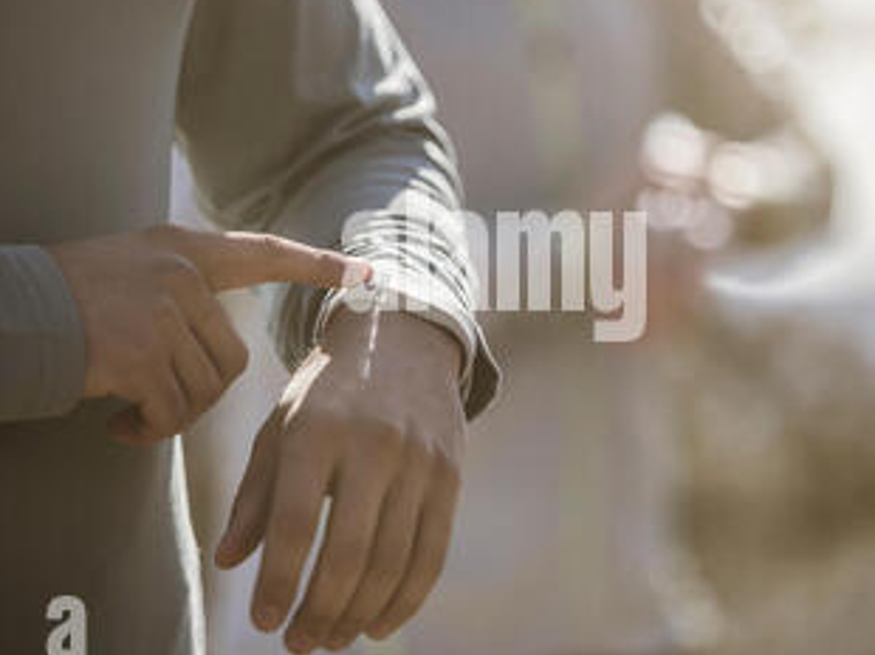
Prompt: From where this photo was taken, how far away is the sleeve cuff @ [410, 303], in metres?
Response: Around 1.113 metres.

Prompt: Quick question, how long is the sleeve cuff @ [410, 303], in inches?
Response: close to 4.1 inches

